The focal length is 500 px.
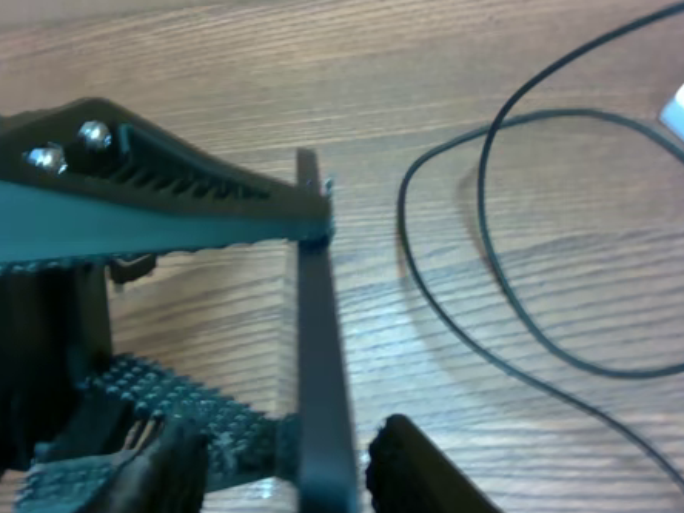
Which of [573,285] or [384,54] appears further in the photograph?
[384,54]

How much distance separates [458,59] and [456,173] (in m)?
0.108

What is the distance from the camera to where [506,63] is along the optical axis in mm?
415

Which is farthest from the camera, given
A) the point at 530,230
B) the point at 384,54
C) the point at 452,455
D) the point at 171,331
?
the point at 384,54

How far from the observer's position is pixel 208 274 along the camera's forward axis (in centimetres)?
34.9

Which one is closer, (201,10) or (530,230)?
(530,230)

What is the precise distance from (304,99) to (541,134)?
7.28 inches

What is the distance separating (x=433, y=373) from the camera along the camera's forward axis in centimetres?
32.4

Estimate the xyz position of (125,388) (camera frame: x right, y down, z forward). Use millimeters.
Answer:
(-75, 46, 167)

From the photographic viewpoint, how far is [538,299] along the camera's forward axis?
13.47 inches

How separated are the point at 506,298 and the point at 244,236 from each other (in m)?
0.269

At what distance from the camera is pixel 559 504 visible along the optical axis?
11.70 inches

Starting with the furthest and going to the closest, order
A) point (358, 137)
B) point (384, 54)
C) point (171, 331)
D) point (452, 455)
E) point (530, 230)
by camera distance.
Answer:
1. point (384, 54)
2. point (358, 137)
3. point (530, 230)
4. point (171, 331)
5. point (452, 455)

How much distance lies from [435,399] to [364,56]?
0.279 m

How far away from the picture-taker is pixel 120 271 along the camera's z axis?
198mm

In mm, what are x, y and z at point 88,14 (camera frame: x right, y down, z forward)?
(-230, -220, 434)

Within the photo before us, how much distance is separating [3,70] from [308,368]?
49.3 cm

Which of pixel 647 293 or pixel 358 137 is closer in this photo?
pixel 647 293

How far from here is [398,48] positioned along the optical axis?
42.2 centimetres

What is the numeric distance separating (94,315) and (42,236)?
0.074m

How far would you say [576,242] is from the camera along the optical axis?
0.357m

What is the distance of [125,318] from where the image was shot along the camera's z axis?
1.105ft

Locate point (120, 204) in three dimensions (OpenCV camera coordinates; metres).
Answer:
(-0.045, -0.011, 0.098)
